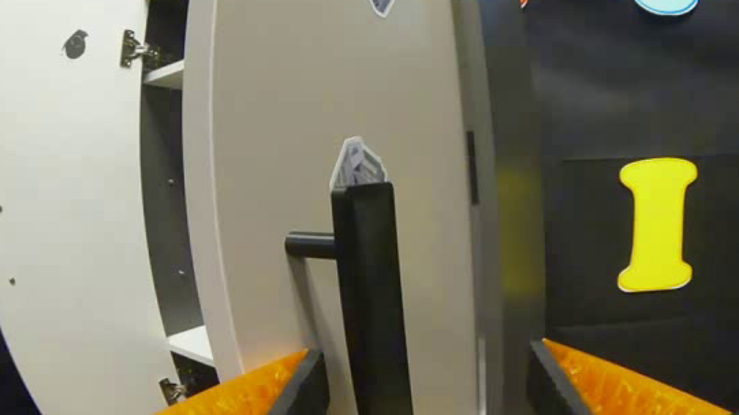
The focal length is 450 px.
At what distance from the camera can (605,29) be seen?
2.278 ft

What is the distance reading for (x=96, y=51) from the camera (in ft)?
1.596

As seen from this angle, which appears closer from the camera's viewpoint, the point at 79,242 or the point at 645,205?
the point at 79,242

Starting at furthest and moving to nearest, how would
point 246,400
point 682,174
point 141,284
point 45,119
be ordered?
point 682,174, point 141,284, point 45,119, point 246,400

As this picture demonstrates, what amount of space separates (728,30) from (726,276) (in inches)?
22.07

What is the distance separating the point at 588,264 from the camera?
2.531ft

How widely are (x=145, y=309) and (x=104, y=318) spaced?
74 mm

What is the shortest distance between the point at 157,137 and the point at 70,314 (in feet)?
1.080

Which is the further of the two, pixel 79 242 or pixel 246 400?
pixel 79 242

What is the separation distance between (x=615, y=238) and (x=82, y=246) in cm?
88.9

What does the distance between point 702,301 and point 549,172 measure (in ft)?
1.472

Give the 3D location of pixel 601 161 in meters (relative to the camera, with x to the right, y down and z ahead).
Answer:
(0.440, -0.089, 0.736)

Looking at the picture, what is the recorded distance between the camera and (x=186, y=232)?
66.4 centimetres

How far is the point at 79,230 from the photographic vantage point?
1.596 feet

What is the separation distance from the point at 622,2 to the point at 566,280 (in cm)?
65.7

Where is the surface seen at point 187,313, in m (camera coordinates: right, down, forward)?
(-0.301, 0.204, 0.658)

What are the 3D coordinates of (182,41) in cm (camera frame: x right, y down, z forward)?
(-31.9, -29.8, 62.4)

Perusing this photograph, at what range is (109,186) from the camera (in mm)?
531

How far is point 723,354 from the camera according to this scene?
633 millimetres

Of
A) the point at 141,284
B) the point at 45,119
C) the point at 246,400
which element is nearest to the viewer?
the point at 246,400

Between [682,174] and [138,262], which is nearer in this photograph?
[138,262]

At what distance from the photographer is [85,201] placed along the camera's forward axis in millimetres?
495

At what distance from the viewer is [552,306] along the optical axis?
2.679 ft
